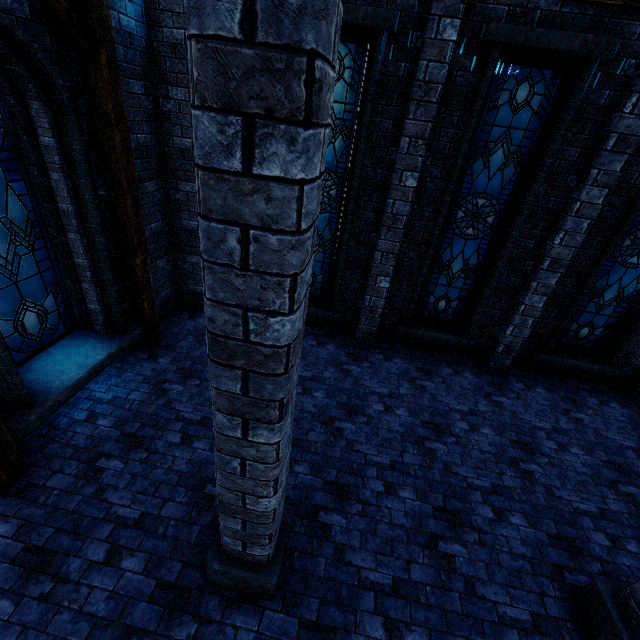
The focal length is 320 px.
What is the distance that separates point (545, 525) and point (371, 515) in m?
2.39

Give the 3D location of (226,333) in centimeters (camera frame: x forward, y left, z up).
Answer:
(169, 49, -7)

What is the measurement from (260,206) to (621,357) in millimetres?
8638

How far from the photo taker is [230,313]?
5.33ft

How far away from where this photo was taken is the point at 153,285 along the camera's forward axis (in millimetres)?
6562

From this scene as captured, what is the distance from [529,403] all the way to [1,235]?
887 centimetres

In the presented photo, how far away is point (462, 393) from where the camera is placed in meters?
6.34

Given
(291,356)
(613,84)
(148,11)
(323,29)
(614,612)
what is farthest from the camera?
(148,11)

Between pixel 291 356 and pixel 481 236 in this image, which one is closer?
pixel 291 356

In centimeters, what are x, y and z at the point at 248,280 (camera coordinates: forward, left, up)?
(151, 34, 19)

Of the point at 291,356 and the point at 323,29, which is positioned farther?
the point at 291,356

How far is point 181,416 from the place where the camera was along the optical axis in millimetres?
5031

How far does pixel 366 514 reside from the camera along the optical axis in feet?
13.5

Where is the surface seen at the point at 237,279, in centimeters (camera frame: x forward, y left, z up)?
(152, 39, 19)

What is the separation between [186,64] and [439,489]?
7.67 m

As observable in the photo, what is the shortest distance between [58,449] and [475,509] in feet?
18.8

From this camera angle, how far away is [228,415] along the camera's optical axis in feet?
6.68

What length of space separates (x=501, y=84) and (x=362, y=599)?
727 centimetres

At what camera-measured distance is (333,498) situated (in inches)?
167

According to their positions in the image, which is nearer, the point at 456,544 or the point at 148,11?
the point at 456,544

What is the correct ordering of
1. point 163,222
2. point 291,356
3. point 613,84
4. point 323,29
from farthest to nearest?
point 163,222 > point 613,84 > point 291,356 > point 323,29

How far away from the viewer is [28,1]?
3.42 metres

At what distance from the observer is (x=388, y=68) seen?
4977 mm
